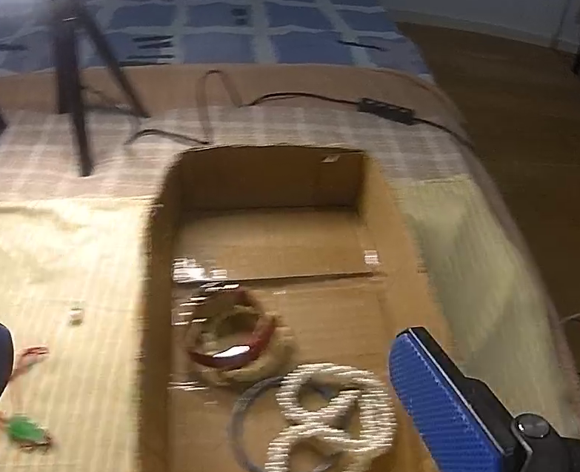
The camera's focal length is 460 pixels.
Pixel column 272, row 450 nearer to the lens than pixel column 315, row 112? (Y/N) Y.
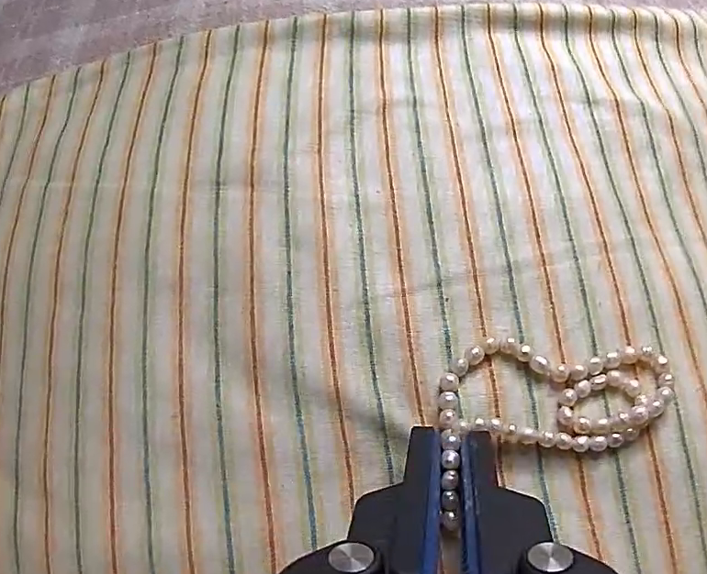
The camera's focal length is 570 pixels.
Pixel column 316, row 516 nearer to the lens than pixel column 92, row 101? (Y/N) Y.
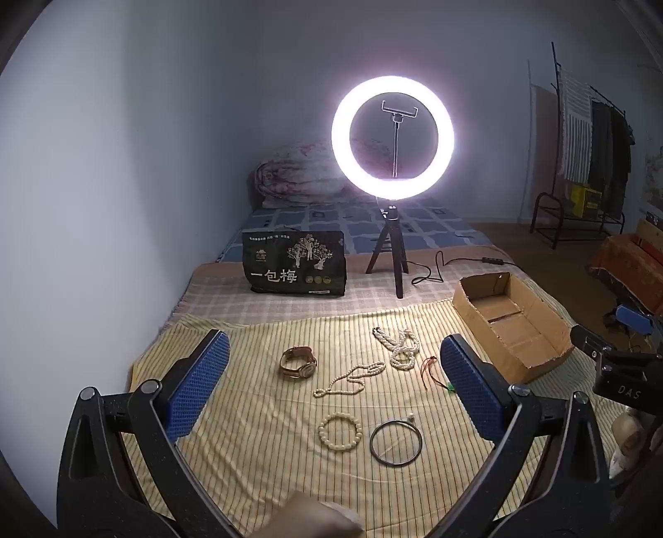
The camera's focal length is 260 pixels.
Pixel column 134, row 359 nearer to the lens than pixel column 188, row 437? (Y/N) N.
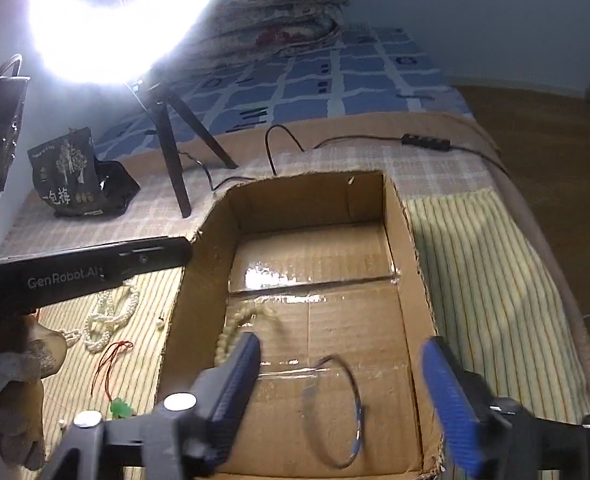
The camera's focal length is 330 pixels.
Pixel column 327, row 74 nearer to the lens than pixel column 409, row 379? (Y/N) N.
